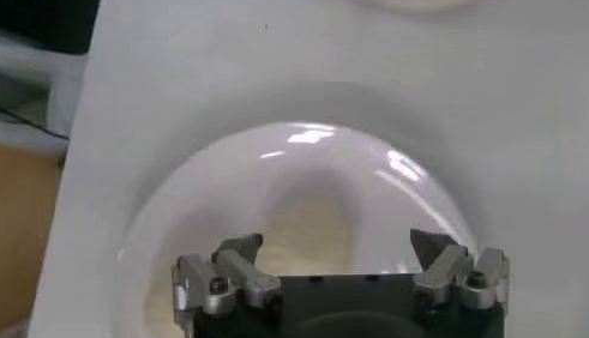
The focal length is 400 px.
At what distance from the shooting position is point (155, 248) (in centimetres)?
34.7

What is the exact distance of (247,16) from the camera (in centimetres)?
37.6

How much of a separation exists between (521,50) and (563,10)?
6.4 centimetres

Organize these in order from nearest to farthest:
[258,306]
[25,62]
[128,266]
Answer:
[258,306] < [128,266] < [25,62]

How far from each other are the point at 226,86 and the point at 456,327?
29.7cm

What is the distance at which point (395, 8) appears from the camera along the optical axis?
1.227 ft

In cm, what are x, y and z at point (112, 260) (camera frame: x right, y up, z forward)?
(-16.0, -8.0, 36.3)

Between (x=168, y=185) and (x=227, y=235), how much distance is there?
66 mm

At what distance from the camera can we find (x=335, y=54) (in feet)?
1.222

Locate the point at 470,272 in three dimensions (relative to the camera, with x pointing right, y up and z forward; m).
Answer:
(0.073, -0.043, 0.159)

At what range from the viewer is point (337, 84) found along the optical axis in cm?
37.0

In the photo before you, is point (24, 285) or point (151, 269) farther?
point (24, 285)

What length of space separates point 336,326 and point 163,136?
0.284 metres

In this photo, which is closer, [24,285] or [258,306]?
[258,306]

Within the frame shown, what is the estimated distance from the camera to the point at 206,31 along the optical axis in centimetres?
37.5

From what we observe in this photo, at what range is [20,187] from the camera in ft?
3.731

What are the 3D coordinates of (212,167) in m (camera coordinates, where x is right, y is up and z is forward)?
(-0.069, 0.002, 0.345)

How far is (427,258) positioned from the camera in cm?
19.8

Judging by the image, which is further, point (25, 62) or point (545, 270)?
point (25, 62)

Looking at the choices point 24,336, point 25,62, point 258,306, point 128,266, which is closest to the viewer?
point 258,306

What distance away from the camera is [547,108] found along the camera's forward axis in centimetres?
36.5

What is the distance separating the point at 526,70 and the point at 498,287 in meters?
0.300

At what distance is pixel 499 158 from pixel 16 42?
967 millimetres
